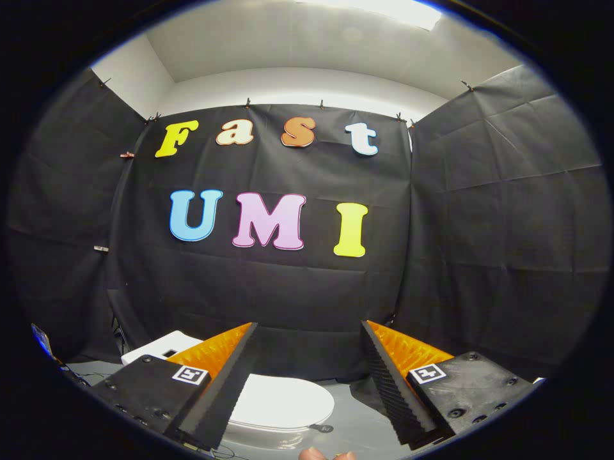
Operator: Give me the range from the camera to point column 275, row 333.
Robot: 0.997 metres
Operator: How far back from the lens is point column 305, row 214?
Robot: 1.055 metres
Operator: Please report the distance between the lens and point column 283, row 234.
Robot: 1.042 metres
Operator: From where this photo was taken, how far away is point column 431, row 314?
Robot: 0.792 metres
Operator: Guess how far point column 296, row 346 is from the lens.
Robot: 0.996 metres
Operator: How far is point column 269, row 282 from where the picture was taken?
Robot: 1.019 metres
